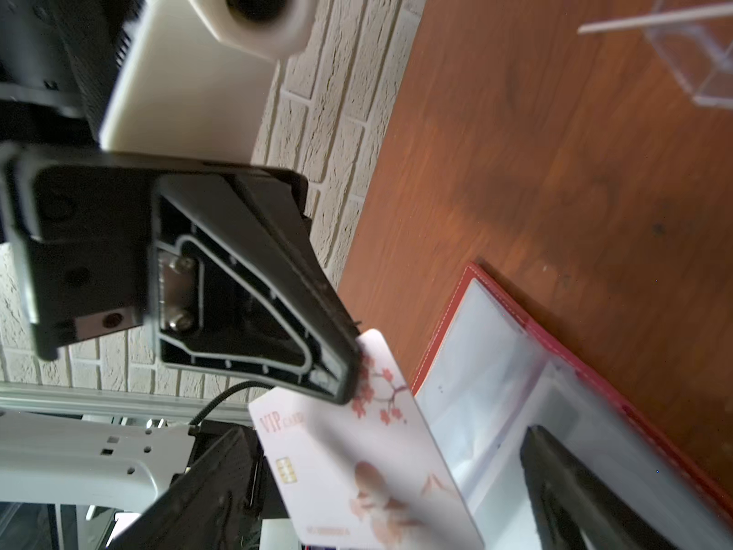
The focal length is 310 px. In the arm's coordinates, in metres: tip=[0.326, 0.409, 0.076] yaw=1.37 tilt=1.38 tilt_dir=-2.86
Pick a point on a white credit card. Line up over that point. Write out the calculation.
White credit card: pixel (358, 457)
Where the gripper would land: (381, 445)
Error right in the image: about 0.002 m
Error up in the image: about -0.004 m
Image right, in the arm's axes = (cos(yaw), sin(yaw)) = (cos(1.37), sin(1.37)) = (0.199, 0.980)
Image up, in the arm's axes = (-sin(yaw), cos(yaw)) = (-0.980, 0.199)
Move = error right * image right + error up * image up = 0.002 * (0.199, 0.980) + (-0.004) * (-0.980, 0.199) = (0.004, 0.001) m
Goal = tip + move = (0.326, 0.409) + (0.004, 0.001) = (0.330, 0.410) m
Length of the move = sqrt(0.004^2 + 0.001^2) = 0.004 m
Lined up already (within 0.02 m)? 0.004 < 0.02, so yes
